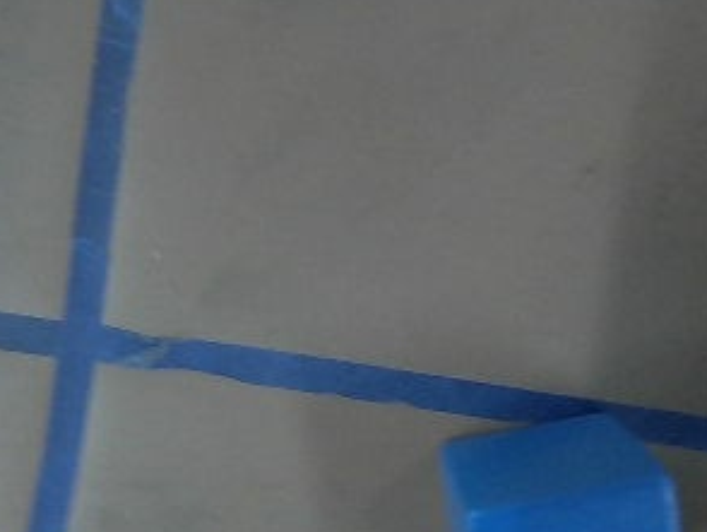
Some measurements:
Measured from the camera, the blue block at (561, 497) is 254 mm away.
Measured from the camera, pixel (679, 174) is 292 mm away.
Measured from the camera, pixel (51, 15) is 276 mm away.
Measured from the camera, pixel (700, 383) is 302 mm away.
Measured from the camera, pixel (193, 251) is 287 mm away.
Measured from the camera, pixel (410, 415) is 298 mm away.
